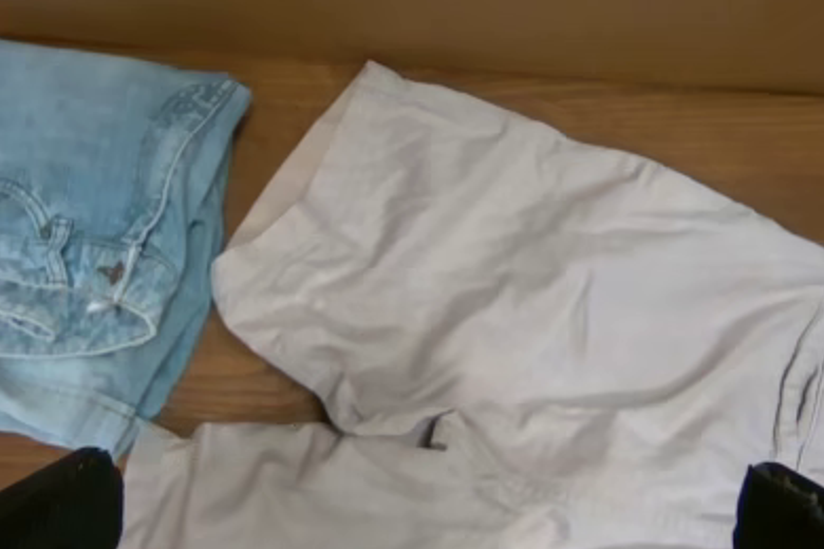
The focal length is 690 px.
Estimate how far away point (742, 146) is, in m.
0.581
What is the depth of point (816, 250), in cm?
54.4
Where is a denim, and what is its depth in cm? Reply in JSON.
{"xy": [39, 252], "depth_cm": 48.3}
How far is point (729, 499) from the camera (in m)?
0.486
